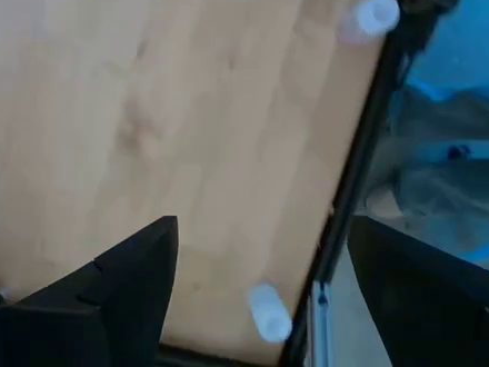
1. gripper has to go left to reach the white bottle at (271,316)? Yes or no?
No
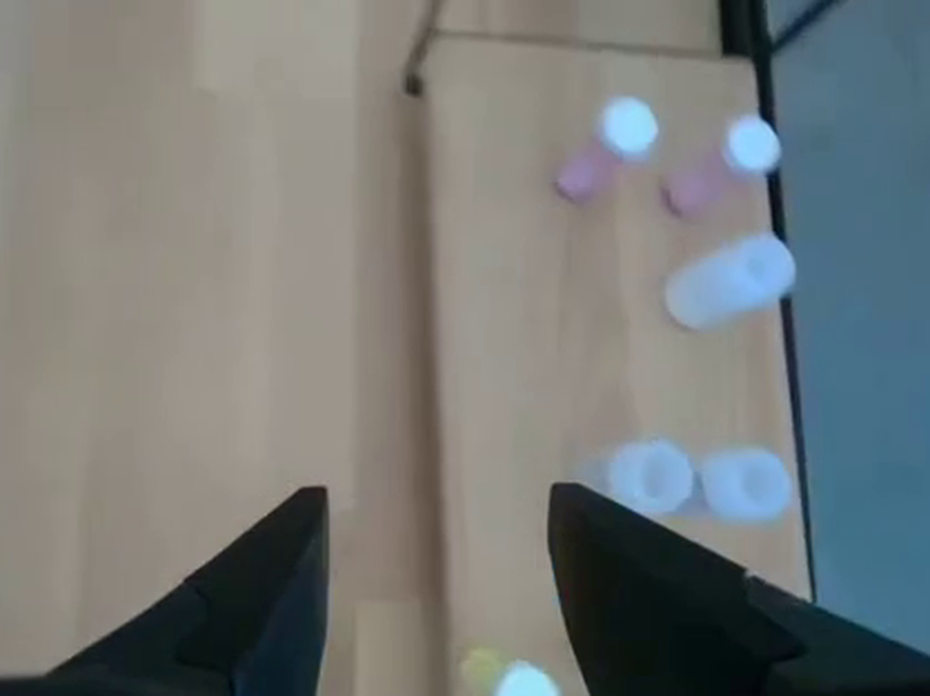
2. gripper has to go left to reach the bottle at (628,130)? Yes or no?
No
